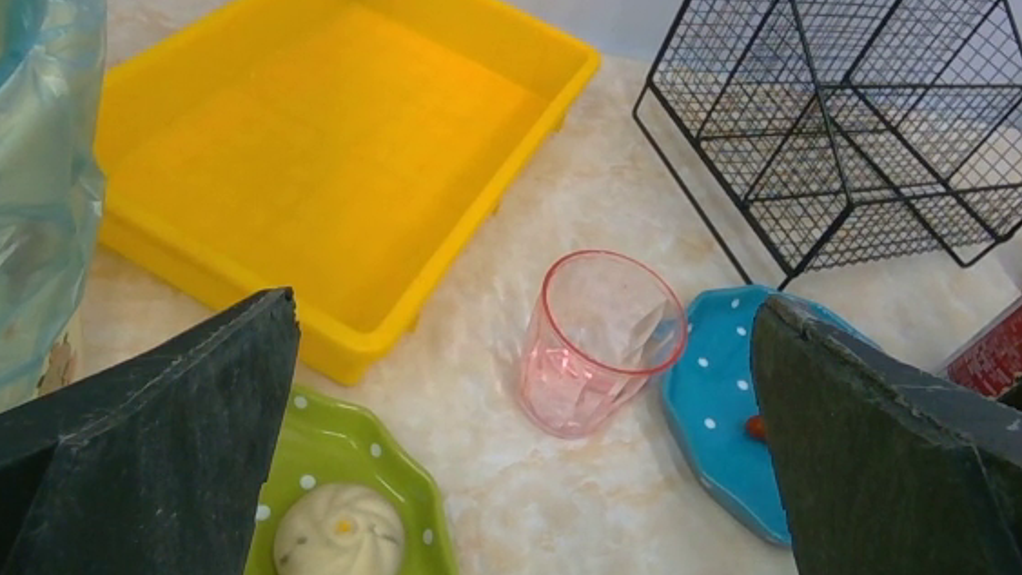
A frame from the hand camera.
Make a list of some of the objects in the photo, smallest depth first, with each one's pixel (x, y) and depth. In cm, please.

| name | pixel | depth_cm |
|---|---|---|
| pink plastic cup | [603, 323] | 47.9 |
| blue plate | [708, 396] | 50.6 |

